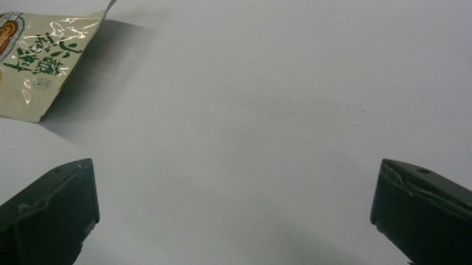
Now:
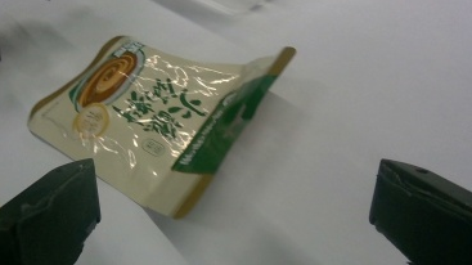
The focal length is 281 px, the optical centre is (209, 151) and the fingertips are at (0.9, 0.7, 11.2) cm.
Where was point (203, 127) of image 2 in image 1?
[79, 60]
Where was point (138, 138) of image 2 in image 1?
[29, 81]
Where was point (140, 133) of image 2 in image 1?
[30, 76]
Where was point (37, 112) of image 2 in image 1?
out of view
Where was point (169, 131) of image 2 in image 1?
[53, 70]
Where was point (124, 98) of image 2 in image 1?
[11, 55]
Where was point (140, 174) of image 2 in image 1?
[35, 104]
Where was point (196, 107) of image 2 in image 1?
[73, 48]
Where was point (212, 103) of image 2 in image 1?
[85, 43]
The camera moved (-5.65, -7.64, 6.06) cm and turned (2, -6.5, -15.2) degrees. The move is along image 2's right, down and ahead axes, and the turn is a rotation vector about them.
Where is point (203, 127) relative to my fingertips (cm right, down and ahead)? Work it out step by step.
Same point in image 1: (79, 60)
Lens distortion: small
With the camera's turn undone = (79, 60) rotated by (-2, 6.5, 15.2) degrees = (142, 49)
Parallax in y = 49 − 127 = -78 px
Pixels from centre = 49 − 151 = -102 px
Depth = (focal length × move down − pixels from centre × move ahead) ÷ parallax = (281 × (-7.64) − (-102) × 6.06) ÷ (-78) = (-2146.84 − (-618.12)) ÷ (-78) = -1528.72 ÷ (-78) = 19.6 cm
Right of the camera = (x − centre x) × depth ÷ focal length = (203 − 209) × 19.6 ÷ 281 = -0.4 cm
Down from the camera = (y − centre y) × depth ÷ focal length = (127 − 151) × 19.6 ÷ 281 = -1.7 cm
From the fingertips = (right, down, depth) − fingertips = (-0.4, -1.7, 19.6) − (0.9, 0.7, 11.2) = (-1.3, -2.4, 8.4) cm
Would closing now pinch that exact spot? no
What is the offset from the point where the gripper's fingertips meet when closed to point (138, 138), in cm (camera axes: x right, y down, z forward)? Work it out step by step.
Same point in image 1: (29, 81)
Lens distortion: small
With the camera's turn undone = (29, 81) rotated by (-2, 6.5, 15.2) degrees = (93, 57)
Parallax in y = 57 − 138 = -81 px
Pixels from centre = 57 − 151 = -94 px
Depth = (focal length × move down − pixels from centre × move ahead) ÷ parallax = (281 × (-7.64) − (-94) × 6.06) ÷ (-81) = (-2146.84 − (-569.64)) ÷ (-81) = -1577.2 ÷ (-81) = 19.5 cm
Right of the camera = (x − centre x) × depth ÷ focal length = (138 − 209) × 19.5 ÷ 281 = -4.9 cm
Down from the camera = (y − centre y) × depth ÷ focal length = (138 − 151) × 19.5 ÷ 281 = -0.9 cm
From the fingertips = (right, down, depth) − fingertips = (-4.9, -0.9, 19.5) − (0.9, 0.7, 11.2) = (-5.8, -1.6, 8.3) cm
Would closing now pinch that exact spot? no
